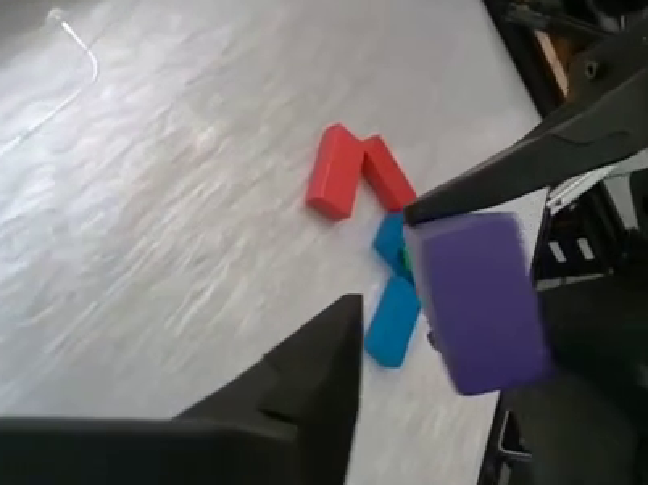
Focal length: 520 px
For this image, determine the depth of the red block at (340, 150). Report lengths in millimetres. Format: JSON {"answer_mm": 357}
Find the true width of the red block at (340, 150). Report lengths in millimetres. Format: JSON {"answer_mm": 32}
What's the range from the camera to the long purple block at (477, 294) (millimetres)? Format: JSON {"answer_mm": 79}
